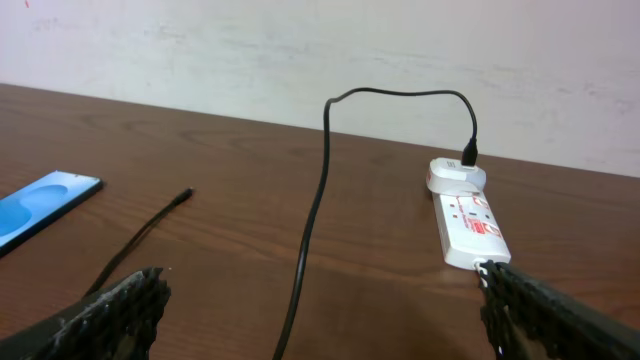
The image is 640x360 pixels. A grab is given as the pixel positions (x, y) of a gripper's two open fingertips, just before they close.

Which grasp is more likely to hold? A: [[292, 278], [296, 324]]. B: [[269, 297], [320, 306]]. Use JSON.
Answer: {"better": "B", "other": "finger_hits_object"}

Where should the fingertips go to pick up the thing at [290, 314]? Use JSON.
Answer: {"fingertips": [[279, 297], [309, 304]]}

